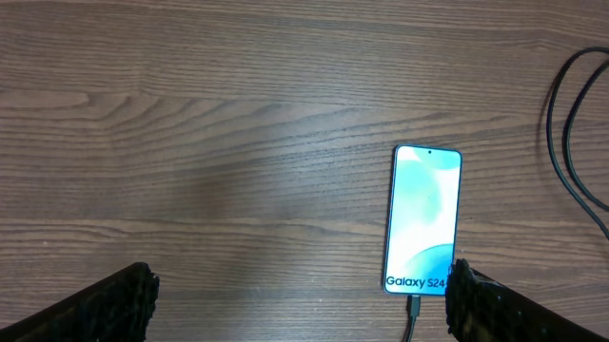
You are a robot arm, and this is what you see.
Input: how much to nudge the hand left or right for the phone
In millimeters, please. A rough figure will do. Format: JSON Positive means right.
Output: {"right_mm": 127}
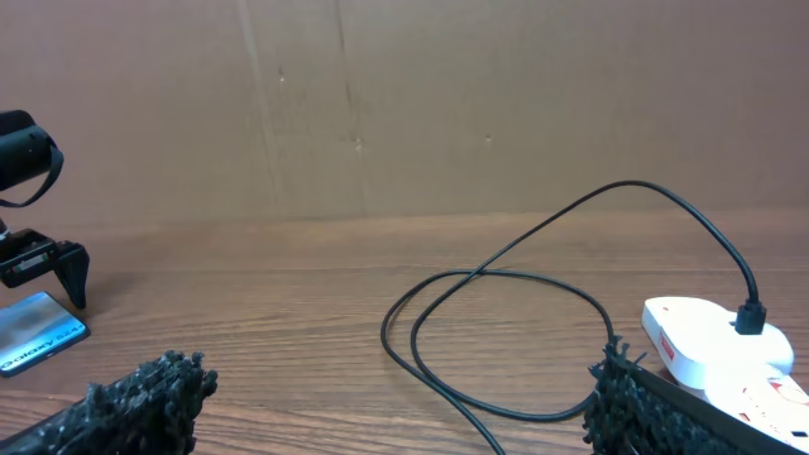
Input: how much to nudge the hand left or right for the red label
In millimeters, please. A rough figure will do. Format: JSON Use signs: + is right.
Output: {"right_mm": 191}
